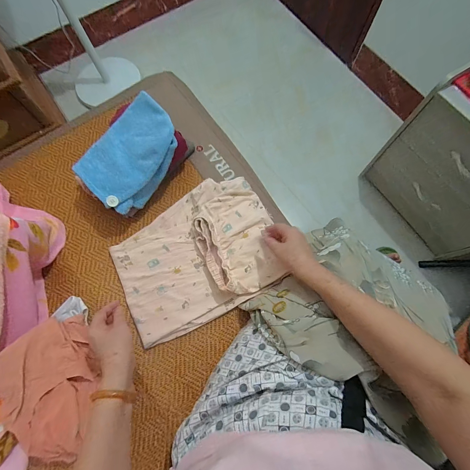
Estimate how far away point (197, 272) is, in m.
0.50
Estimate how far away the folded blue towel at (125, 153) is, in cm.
52.8
